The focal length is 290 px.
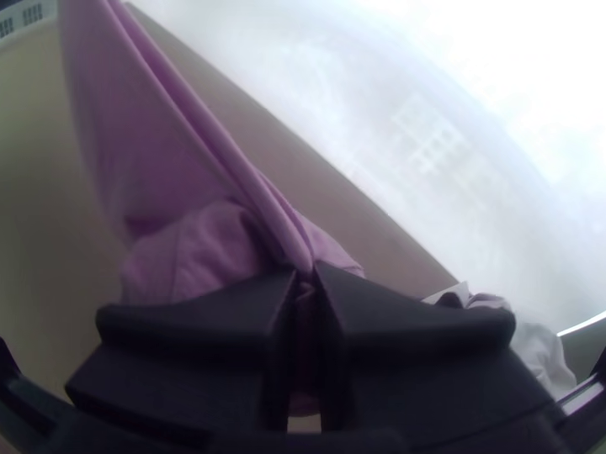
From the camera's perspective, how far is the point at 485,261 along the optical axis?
1.885ft

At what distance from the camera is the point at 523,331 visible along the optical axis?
255mm

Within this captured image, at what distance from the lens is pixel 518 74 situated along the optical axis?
0.32m

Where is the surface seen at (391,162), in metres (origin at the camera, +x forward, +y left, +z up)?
(0.572, -0.185, 0.132)

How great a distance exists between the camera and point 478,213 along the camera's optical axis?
529 mm

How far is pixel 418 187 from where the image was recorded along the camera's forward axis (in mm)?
561

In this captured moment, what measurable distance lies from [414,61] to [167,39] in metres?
0.51

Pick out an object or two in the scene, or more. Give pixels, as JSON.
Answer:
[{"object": "t-shirt", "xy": [189, 169]}]

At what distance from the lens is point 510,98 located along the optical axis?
1.178 feet

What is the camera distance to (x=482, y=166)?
46.9 centimetres

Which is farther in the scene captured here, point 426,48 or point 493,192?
point 493,192

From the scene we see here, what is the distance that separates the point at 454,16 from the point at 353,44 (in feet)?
0.67

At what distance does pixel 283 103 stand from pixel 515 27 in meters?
0.46

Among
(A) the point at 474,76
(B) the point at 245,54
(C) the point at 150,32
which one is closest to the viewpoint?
(A) the point at 474,76

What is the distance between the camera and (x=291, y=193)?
428 millimetres

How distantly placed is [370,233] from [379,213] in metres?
0.05

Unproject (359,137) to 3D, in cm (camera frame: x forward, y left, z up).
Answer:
(57.4, -11.9, 18.5)

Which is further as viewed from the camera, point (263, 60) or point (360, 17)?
point (263, 60)
